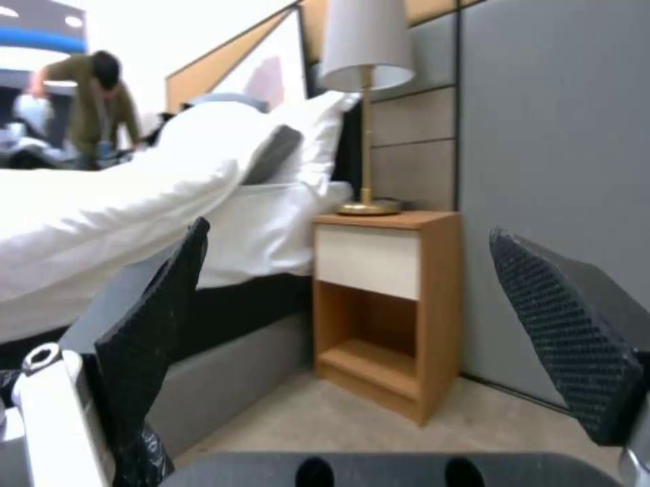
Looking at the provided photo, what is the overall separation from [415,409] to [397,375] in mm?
102

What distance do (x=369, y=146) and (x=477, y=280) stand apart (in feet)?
1.57

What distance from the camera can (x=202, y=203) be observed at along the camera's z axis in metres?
0.82

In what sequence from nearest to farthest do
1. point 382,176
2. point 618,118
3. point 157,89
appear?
point 618,118 < point 382,176 < point 157,89

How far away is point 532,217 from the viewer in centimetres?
93.7

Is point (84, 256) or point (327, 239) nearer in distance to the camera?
point (84, 256)

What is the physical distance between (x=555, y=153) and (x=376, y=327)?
0.73 meters

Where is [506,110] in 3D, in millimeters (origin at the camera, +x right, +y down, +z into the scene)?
(528, -293, 960)

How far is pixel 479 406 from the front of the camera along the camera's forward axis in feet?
3.09

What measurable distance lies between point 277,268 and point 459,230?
591mm

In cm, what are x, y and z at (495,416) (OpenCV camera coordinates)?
(46.7, 35.8, 90.3)

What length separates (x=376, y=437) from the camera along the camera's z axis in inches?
33.43

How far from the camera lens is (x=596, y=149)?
0.82 metres

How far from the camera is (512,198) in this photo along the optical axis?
96.9 cm

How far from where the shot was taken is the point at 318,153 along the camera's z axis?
120.6 centimetres

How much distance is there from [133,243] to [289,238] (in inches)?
17.86

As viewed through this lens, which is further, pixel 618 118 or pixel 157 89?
pixel 157 89

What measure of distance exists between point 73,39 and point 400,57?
4.14 metres

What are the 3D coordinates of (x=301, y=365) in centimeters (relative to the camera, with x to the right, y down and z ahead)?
(-8.6, 32.8, 118.9)

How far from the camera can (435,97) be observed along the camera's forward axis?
1092 mm

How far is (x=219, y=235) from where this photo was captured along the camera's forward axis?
88.1cm

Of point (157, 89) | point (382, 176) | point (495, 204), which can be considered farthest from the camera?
point (157, 89)
